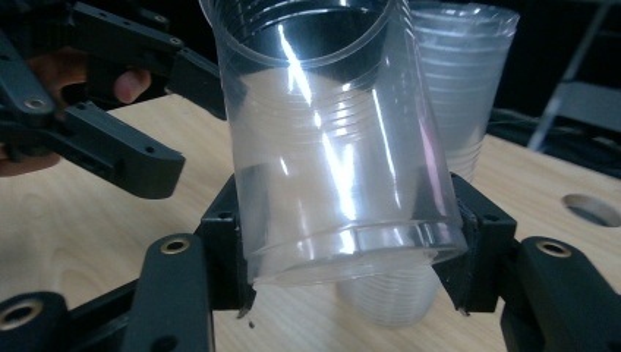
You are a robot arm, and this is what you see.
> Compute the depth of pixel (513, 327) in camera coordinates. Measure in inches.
approximately 2.7 in
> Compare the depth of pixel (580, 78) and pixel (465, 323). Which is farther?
pixel (580, 78)
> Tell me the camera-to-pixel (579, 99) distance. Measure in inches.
approximately 52.1 in
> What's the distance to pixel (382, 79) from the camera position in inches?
approximately 2.9 in
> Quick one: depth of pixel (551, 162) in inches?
approximately 15.3 in
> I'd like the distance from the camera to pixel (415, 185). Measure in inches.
approximately 2.7 in
